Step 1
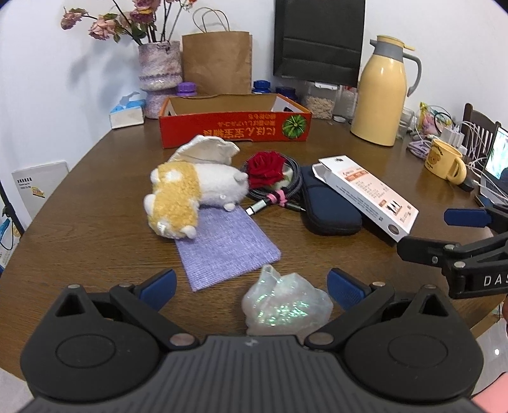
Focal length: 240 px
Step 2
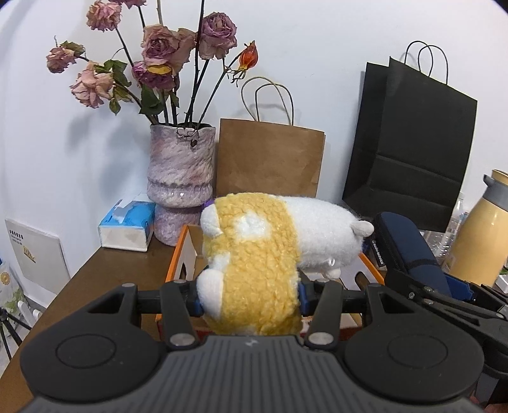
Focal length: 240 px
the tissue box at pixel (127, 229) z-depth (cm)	40.0
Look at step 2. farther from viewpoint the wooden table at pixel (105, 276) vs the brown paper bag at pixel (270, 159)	brown paper bag
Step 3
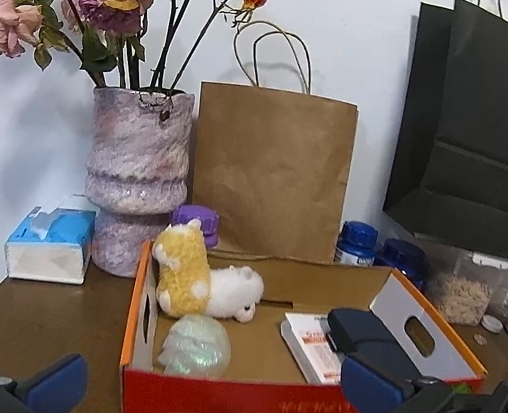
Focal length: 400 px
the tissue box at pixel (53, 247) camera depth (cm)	42.7
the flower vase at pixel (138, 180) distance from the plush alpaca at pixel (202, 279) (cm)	13.4
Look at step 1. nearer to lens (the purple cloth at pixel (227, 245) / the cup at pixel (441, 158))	purple cloth
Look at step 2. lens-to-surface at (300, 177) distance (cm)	43.7
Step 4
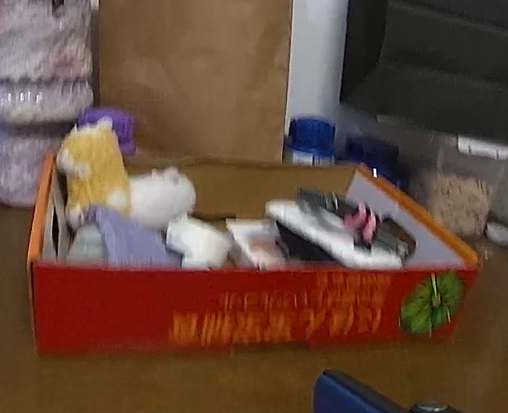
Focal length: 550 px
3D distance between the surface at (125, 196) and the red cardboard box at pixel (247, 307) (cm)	17.8
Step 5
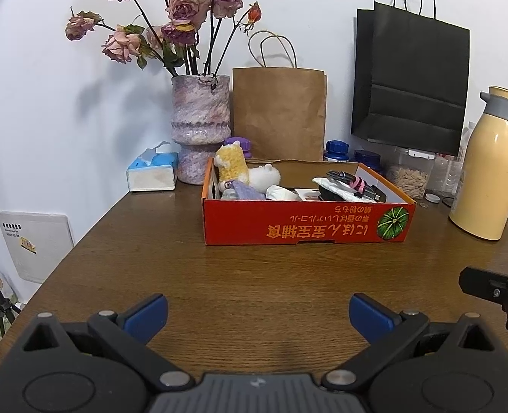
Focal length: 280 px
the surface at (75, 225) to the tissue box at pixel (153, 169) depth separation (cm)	24.7
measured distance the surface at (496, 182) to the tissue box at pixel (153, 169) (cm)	69.2
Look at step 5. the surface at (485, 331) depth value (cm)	6.8
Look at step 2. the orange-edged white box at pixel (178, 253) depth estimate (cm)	32.6
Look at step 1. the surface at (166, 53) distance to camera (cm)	51.0
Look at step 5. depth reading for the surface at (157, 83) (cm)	63.2
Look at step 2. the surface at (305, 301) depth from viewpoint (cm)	10.1
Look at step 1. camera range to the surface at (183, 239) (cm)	25.2
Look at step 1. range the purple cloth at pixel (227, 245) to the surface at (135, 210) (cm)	14.4
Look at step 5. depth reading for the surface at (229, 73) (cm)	62.1
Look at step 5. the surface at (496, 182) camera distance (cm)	39.6
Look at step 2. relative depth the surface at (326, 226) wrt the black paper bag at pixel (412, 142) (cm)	-22.1
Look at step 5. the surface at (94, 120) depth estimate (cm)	66.9
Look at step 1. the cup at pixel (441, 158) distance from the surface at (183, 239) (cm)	58.9
